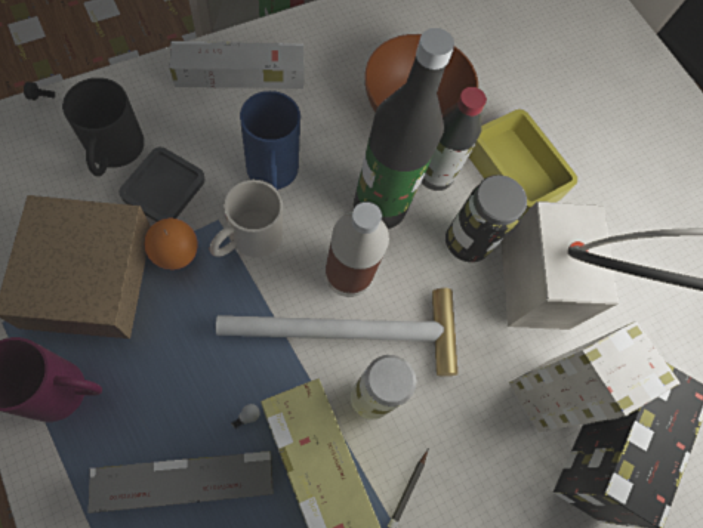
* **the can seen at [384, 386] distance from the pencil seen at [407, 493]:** 16.9 centimetres.
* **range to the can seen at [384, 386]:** 54.2 centimetres.
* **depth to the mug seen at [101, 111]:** 75.1 centimetres.
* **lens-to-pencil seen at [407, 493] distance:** 62.4 centimetres.
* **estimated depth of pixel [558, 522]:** 64.0 centimetres.
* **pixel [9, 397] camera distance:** 58.6 centimetres.
